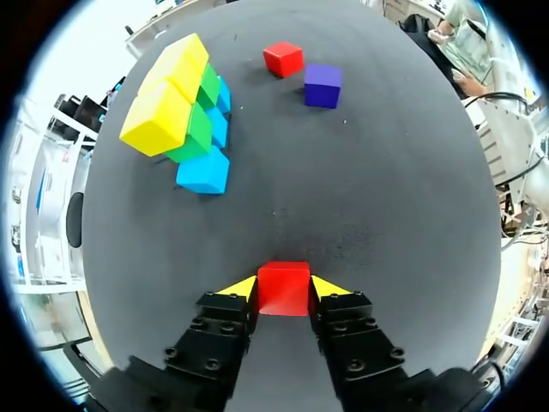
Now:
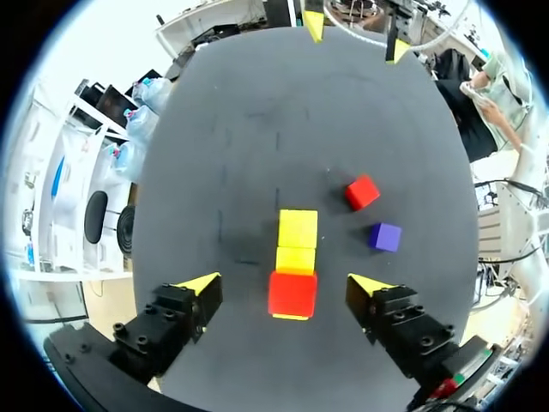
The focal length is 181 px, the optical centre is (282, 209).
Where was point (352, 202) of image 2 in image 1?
[275, 68]
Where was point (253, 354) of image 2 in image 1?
[169, 304]
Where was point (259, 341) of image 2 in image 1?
[171, 276]
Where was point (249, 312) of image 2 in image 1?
[157, 226]
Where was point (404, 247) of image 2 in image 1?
[364, 106]
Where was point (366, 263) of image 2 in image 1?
[307, 124]
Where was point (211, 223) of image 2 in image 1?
hidden
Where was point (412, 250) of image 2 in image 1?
[378, 110]
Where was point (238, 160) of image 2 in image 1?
hidden
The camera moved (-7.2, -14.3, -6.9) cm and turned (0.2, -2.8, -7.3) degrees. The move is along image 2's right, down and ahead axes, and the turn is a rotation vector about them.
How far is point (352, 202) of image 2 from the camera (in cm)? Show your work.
Same point in image 1: (275, 68)
Lens distortion: too large to triangulate
Estimated depth ≈ 22.1 cm
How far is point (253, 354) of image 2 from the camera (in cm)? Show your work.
Same point in image 1: (169, 304)
Lens distortion: too large to triangulate
Estimated depth ≈ 21.0 cm
